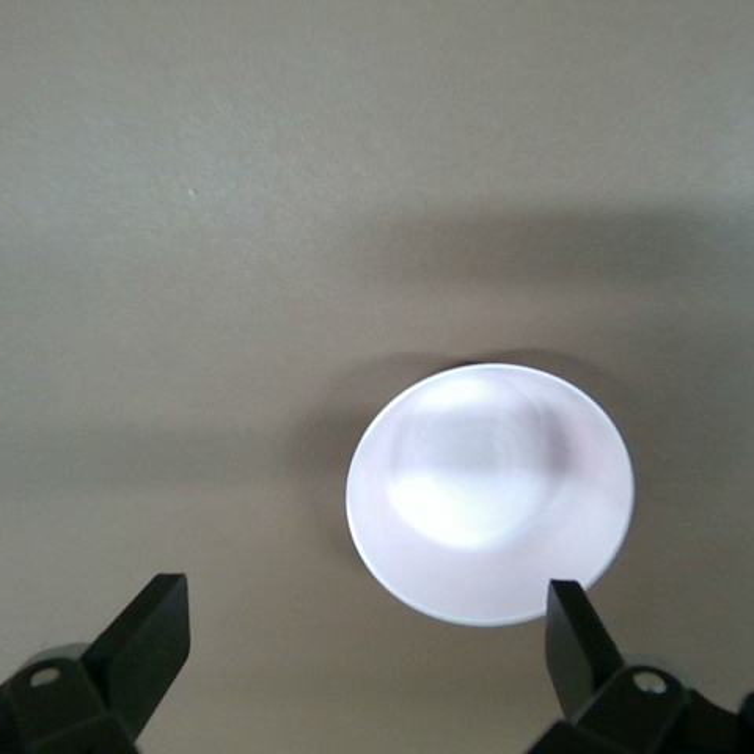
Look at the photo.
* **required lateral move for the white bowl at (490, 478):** right
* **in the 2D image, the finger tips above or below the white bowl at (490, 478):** below
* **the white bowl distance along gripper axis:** 13.2 cm
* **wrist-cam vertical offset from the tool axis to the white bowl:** up 0.5 cm
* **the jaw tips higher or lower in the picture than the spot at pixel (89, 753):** higher
